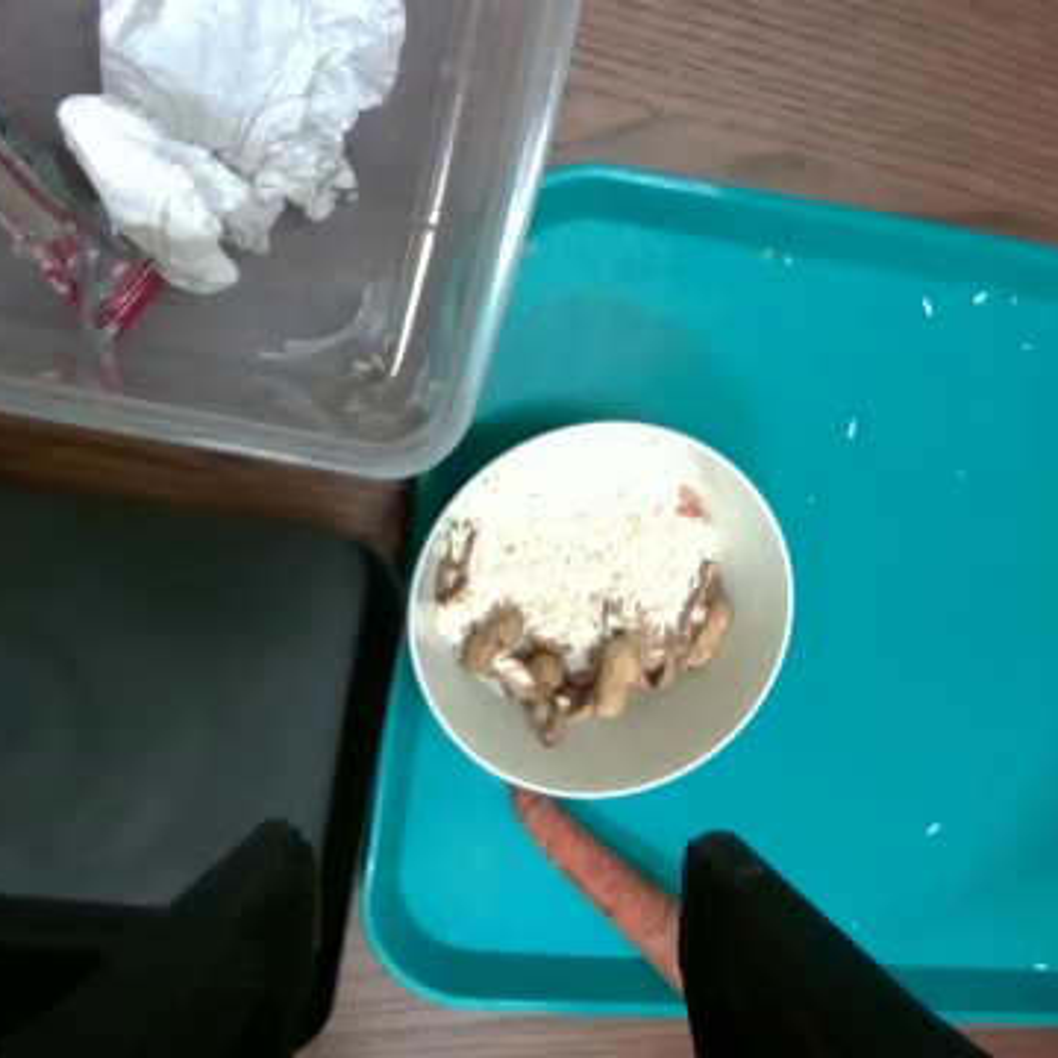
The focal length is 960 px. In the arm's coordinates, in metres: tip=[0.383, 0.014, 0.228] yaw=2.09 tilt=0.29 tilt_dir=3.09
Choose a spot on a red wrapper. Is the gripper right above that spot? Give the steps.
Red wrapper: pixel (1, 177)
Where the gripper would land: (390, 488)
Error right in the picture ~ -0.093 m
Error up in the picture ~ 0.087 m
Picture right, in the arm's axes = (cos(yaw), sin(yaw)) = (cos(2.09), sin(2.09)) = (-0.496, 0.868)
Picture up, in the arm's axes = (-sin(yaw), cos(yaw)) = (-0.868, -0.496)
Move = error right * picture right + error up * picture up = -0.093 * (-0.496, 0.868) + 0.087 * (-0.868, -0.496) = (-0.029, -0.124) m
Target = tip + move = (0.383, 0.014) + (-0.029, -0.124) = (0.354, -0.110) m
Length of the move = sqrt((-0.029)**2 + (-0.124)**2) = 0.127 m
Lined up (within 0.02 m)? 0.127 >= 0.02, so no
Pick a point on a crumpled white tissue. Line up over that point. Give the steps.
Crumpled white tissue: pixel (236, 119)
Where the gripper would land: (390, 488)
Error right in the picture ~ -0.041 m
Error up in the picture ~ 0.108 m
Picture right, in the arm's axes = (cos(yaw), sin(yaw)) = (cos(2.09), sin(2.09)) = (-0.496, 0.868)
Picture up, in the arm's axes = (-sin(yaw), cos(yaw)) = (-0.868, -0.496)
Move = error right * picture right + error up * picture up = -0.041 * (-0.496, 0.868) + 0.108 * (-0.868, -0.496) = (-0.073, -0.089) m
Target = tip + move = (0.383, 0.014) + (-0.073, -0.089) = (0.310, -0.075) m
Length of the move = sqrt((-0.073)**2 + (-0.089)**2) = 0.115 m
Lined up before moving (within 0.02 m)? 0.115 >= 0.02, so no
